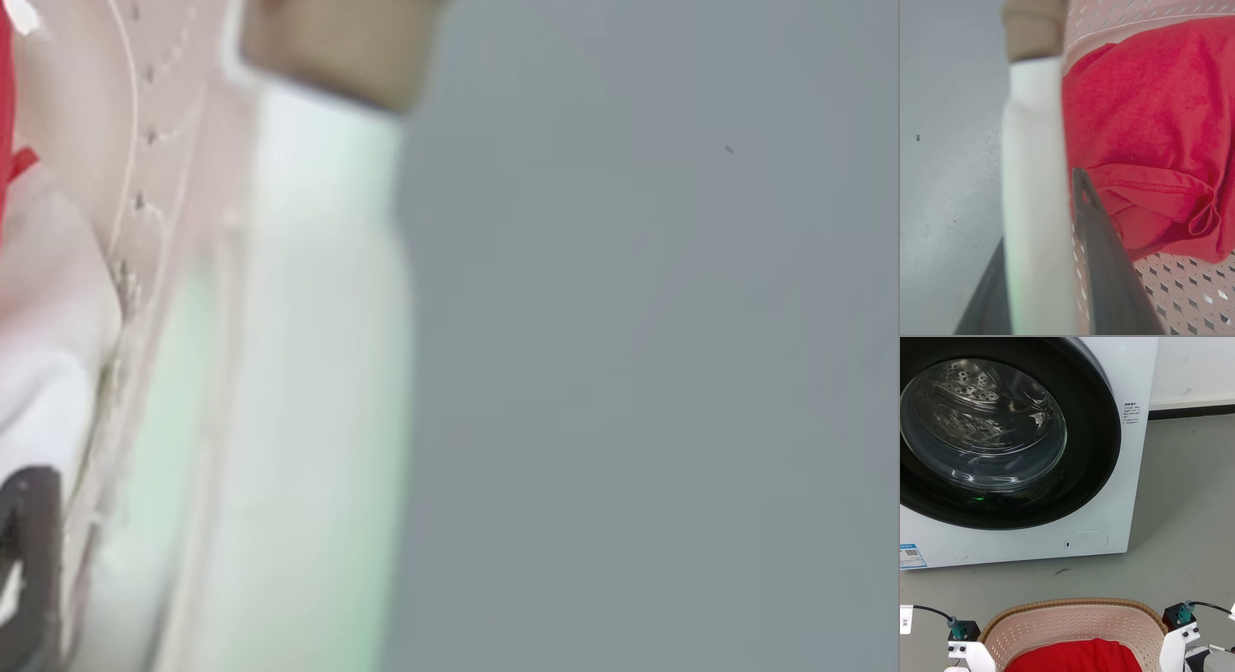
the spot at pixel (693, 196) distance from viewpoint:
44 centimeters
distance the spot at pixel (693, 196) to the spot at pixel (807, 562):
14 centimeters
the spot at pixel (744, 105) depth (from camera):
46 centimeters
